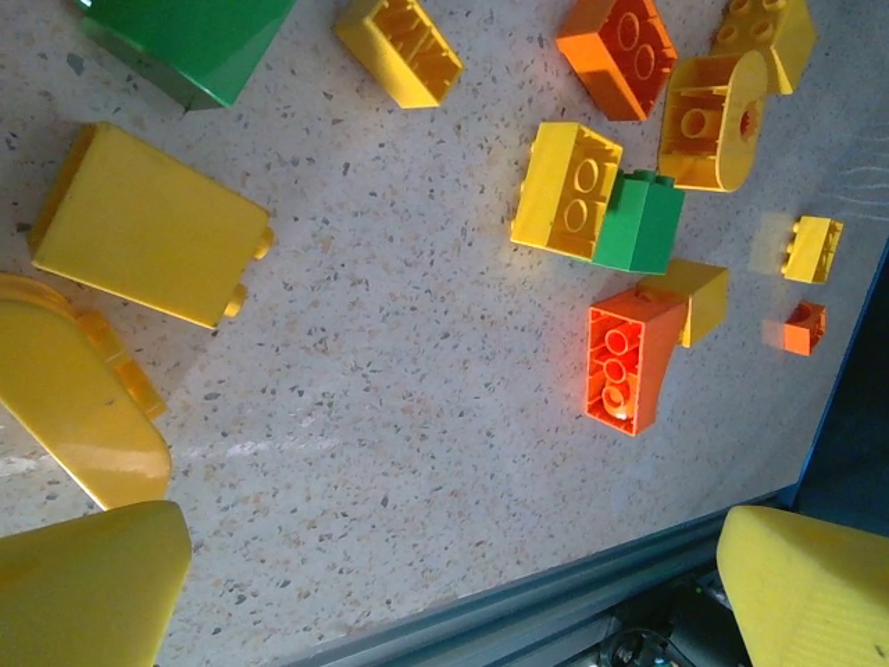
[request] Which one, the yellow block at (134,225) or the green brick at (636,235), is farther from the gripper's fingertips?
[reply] green brick
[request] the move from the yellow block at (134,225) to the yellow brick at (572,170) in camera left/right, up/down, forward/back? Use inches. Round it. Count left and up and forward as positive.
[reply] (-4, 2, 4)
